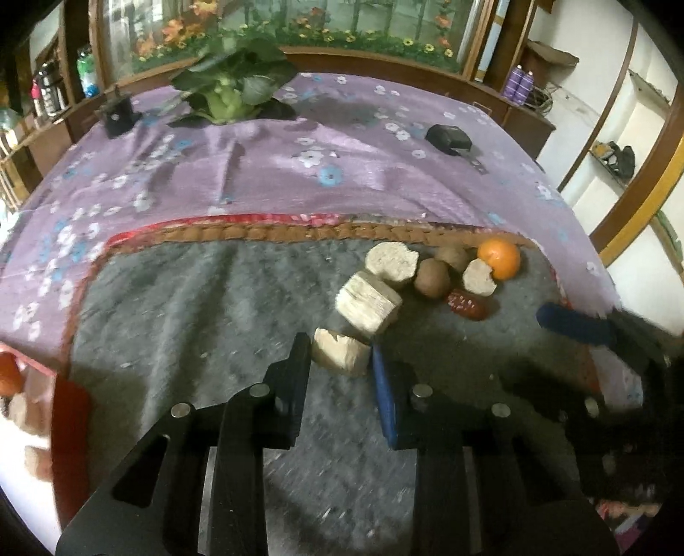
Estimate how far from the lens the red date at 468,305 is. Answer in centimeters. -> Around 14.4 centimeters.
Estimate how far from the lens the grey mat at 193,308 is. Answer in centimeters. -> Around 12.8 centimeters.
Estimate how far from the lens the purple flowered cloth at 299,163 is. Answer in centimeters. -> Around 21.4 centimeters.
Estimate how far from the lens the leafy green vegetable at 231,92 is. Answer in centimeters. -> Around 21.7 centimeters.
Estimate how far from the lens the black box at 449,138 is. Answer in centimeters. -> Around 26.3 centimeters.
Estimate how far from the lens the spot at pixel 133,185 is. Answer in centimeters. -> Around 18.9 centimeters.
